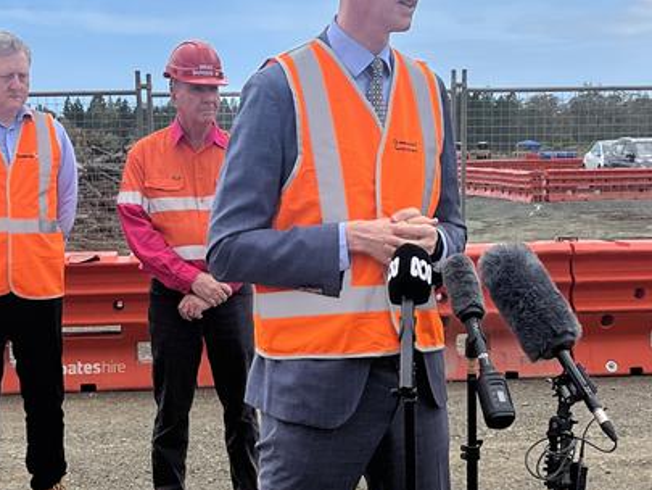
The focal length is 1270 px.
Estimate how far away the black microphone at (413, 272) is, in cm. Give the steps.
Opposite edges: (414, 245), (414, 308)
Real span parallel to the image plane: about 15.1 cm
Span in the image = 308 - 245 = 63 px
Distance from the camera = focal length * real span / span in the image = 1270 * 15.1 / 63 = 304.4 cm
